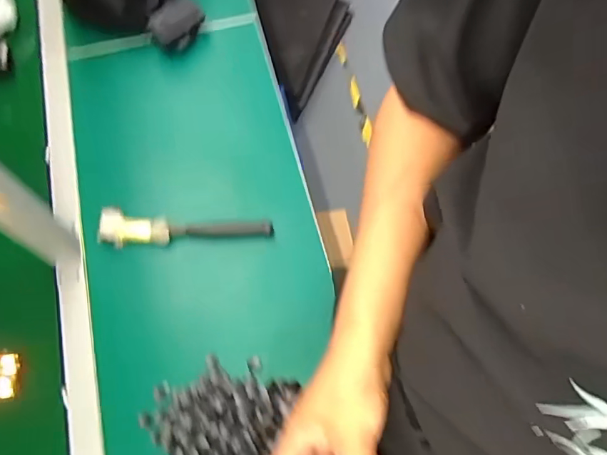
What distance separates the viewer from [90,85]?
84.6 centimetres

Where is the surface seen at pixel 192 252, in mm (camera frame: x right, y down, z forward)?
(-165, 38, 690)

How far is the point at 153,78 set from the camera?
85.9cm

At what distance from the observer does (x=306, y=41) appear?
1.64 metres

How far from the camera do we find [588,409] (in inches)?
8.09

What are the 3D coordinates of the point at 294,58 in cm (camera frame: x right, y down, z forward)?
(-3.0, -55.8, 161.9)

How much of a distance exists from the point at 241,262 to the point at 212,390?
0.19 metres

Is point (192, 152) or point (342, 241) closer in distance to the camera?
point (192, 152)

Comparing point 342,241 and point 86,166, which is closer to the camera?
point 86,166

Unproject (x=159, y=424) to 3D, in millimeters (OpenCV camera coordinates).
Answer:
(-185, 253, 577)

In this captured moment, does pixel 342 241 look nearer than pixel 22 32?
No

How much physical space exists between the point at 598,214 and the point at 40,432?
3.192ft

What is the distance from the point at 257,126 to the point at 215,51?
154mm

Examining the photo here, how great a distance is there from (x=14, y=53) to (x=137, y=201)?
34.3cm

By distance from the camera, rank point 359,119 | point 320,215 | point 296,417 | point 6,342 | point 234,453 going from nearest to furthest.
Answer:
point 296,417, point 234,453, point 6,342, point 320,215, point 359,119

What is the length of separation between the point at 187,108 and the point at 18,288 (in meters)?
0.49

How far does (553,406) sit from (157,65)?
83.6cm

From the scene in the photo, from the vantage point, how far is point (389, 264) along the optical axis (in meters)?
0.36

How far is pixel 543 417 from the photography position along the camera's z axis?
221mm

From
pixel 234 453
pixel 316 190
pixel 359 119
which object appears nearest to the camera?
pixel 234 453

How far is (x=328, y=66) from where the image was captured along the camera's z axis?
169.7 cm

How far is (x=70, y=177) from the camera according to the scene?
774 mm

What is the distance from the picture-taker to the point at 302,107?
158.0 centimetres
